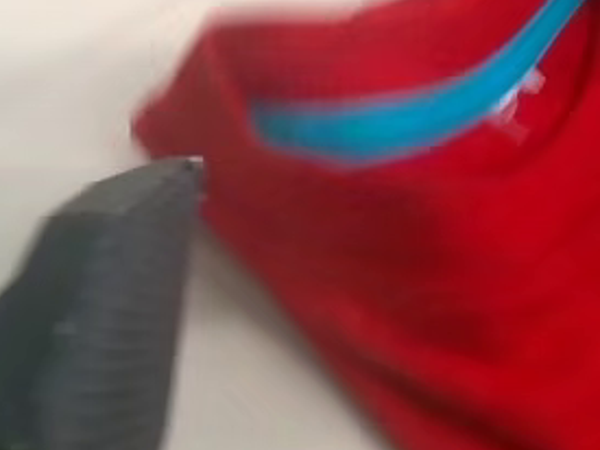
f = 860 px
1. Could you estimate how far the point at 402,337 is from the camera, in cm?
14.5 centimetres
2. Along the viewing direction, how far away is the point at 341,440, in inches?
5.4 inches
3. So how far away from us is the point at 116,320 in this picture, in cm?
7.4 centimetres
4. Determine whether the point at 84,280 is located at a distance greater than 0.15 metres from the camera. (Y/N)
N
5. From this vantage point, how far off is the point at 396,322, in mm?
146 millimetres
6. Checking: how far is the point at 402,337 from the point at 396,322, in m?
0.003 metres
